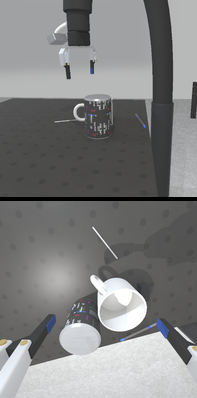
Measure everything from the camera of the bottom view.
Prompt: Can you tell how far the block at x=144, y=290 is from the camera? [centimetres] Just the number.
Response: 24.4

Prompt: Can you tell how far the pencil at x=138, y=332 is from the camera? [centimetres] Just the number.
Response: 31.9

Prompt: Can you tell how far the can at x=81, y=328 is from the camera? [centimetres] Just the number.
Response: 18.2

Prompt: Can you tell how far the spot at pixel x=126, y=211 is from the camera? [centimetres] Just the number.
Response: 20.9

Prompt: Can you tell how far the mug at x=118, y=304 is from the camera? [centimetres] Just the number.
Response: 28.4

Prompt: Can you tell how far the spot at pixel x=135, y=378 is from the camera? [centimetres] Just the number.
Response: 188.9

